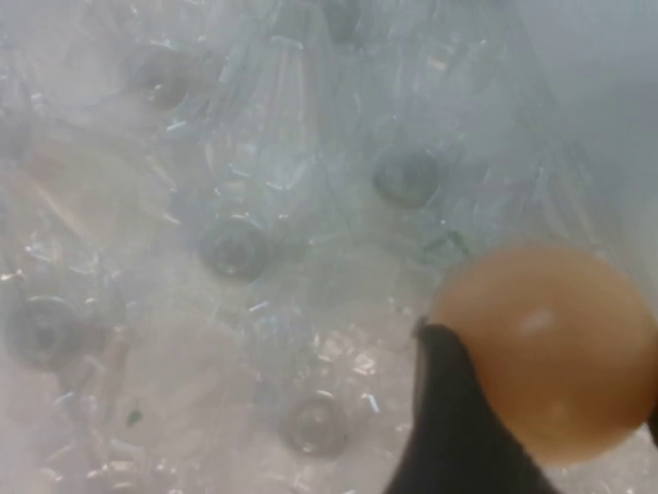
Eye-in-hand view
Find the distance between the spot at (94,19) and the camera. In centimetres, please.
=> 17.2 centimetres.
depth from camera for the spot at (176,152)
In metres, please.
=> The depth is 0.167 metres.
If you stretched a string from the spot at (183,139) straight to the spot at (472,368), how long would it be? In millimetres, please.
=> I get 105 millimetres.
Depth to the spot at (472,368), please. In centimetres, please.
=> Depth: 9.7 centimetres.
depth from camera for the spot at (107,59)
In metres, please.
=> Approximately 0.171 metres.
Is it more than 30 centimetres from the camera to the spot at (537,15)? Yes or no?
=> no
